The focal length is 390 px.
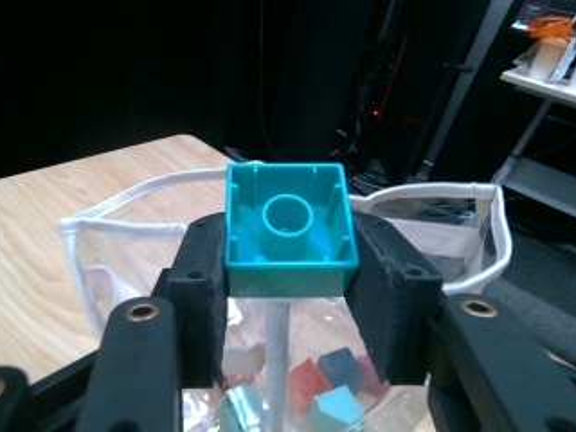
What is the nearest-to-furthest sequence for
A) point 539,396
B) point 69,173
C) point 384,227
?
point 539,396 < point 384,227 < point 69,173

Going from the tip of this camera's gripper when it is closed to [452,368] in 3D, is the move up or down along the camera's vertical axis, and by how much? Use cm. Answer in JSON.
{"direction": "down", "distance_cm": 1.9}

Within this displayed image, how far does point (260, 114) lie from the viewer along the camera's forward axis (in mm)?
1716

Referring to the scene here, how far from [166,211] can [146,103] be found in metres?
1.155

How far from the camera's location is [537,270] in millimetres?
1750

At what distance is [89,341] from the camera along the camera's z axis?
33.4 centimetres

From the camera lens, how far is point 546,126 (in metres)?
1.721

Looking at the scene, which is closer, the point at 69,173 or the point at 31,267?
the point at 31,267

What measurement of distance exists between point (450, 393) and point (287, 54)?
1652mm

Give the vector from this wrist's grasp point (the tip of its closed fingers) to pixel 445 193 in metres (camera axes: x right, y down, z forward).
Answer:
(0.114, -0.023, 0.180)

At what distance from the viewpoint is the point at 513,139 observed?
1.770m

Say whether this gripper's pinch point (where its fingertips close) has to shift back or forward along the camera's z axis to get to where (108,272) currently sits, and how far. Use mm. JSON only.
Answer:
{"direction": "forward", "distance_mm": 140}

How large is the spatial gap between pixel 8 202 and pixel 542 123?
1.888 m

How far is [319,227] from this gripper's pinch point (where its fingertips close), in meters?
0.011

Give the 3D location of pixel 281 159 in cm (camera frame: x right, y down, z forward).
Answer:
(-3.3, -26.2, 181.9)

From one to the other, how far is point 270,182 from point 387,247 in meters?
0.043

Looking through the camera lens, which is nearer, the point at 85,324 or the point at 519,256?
the point at 85,324

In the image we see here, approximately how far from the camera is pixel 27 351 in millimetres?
313

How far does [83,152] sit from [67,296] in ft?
3.963

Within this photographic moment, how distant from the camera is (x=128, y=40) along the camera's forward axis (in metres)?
1.318

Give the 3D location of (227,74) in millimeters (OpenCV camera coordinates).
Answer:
(-248, -577, 1580)

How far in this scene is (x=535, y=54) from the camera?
4.217 ft

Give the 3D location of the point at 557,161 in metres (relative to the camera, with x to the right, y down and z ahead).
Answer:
(1.140, -0.234, 1.758)

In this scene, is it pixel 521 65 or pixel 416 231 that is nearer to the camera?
pixel 416 231

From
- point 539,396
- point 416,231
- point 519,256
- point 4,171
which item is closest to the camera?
point 539,396

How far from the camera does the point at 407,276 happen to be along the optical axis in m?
0.075

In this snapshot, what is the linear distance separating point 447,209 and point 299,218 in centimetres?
23.2
